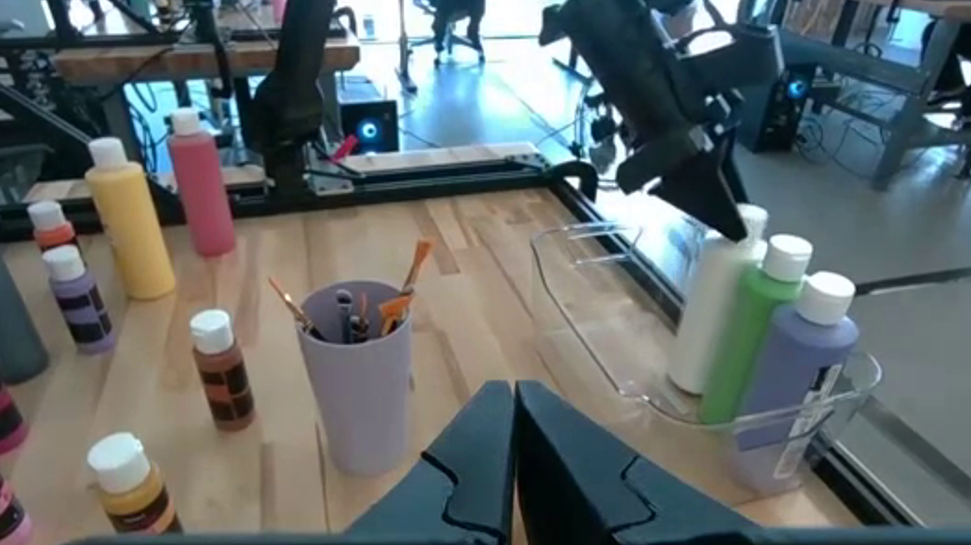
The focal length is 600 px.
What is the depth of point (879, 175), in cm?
288.3
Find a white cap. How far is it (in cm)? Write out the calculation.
Pixel: (119, 462)
Edges: (106, 436), (132, 487)
Size in pixels = √((132 − 106)² + (487 − 436)²) = 57 px
Actual size ≈ 3.3 cm
Distance from the camera = focal length × actual size / size in pixels = 600 × 3.3 / 57 = 34.7 cm
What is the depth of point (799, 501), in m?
0.431
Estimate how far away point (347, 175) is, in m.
0.834
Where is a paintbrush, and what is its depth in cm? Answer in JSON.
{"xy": [308, 330], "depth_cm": 39.3}
